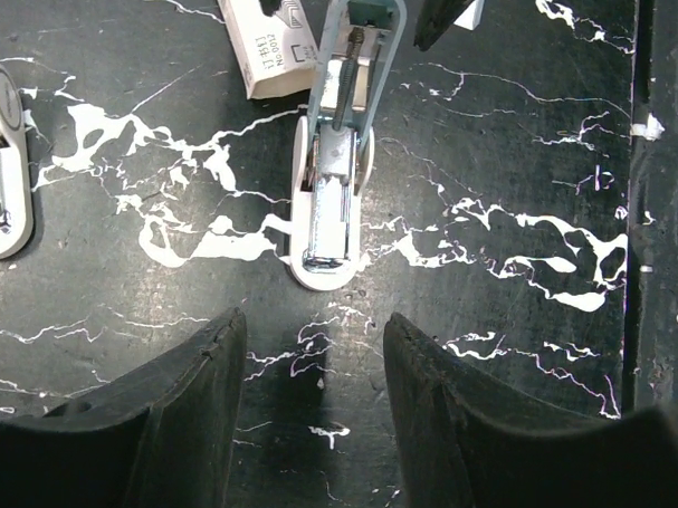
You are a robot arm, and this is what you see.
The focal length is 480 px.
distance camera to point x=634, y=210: 23.7 centimeters
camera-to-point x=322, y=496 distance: 18.4 centimeters
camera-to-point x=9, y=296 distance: 16.9 centimeters
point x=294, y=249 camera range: 19.4 centimeters
